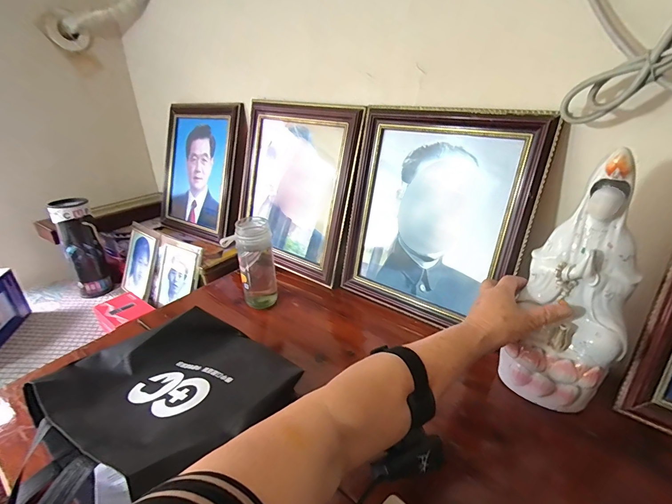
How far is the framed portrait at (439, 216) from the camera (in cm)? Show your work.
Edges: (342, 285), (562, 120)
Physical size ~ 48.4 cm
Size in the image = sqrt((562 - 342)**2 + (285 - 120)**2) = 275 px
Focal length ~ 340 px
Distance from the camera = focal length * physical size / size in the image = 340 * 48.4 / 275 = 59.8 cm
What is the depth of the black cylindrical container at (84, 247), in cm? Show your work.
Edges: (65, 198), (96, 297)
Physical size ~ 29.2 cm
Size in the image = sqrt((96 - 65)**2 + (297 - 198)**2) = 104 px
Distance from the camera = focal length * physical size / size in the image = 340 * 29.2 / 104 = 95.5 cm
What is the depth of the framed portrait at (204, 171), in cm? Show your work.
Edges: (211, 103), (198, 236)
Physical size ~ 37.9 cm
Size in the image = sqrt((211 - 198)**2 + (236 - 103)**2) = 134 px
Distance from the camera = focal length * physical size / size in the image = 340 * 37.9 / 134 = 96.2 cm
